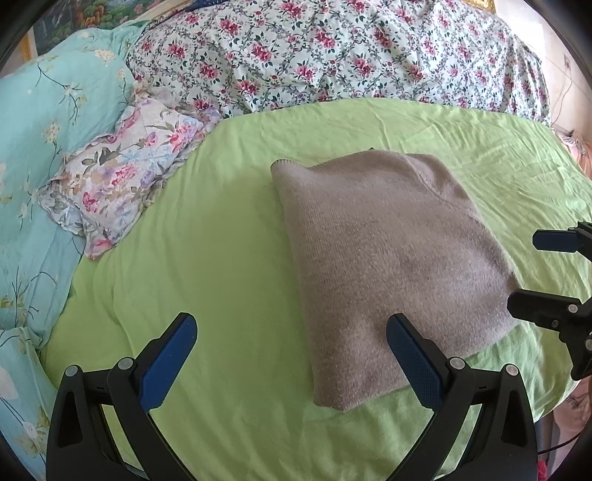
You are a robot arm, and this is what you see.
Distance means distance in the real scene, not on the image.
- point-to-point distance pixel 293,367–pixel 178,282: 18 centimeters.
- depth at pixel 378,413: 14 centimeters.
- viewer distance to pixel 234,125: 46 centimeters.
- pixel 178,282 distance from viewpoint: 27 centimeters.
